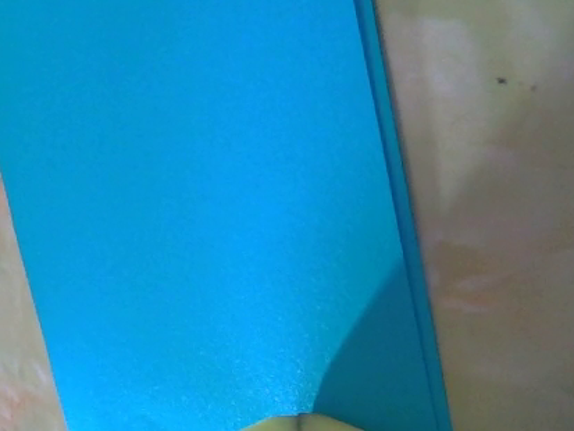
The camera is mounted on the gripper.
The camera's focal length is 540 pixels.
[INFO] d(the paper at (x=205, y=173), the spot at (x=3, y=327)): 0.103 metres
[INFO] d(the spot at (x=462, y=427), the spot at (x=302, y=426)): 0.024 metres
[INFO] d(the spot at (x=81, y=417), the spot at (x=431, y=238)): 0.106 metres
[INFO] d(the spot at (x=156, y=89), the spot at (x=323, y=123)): 0.033 metres
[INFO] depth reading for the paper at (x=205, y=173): 0.090 metres
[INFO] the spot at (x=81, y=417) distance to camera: 0.135 metres
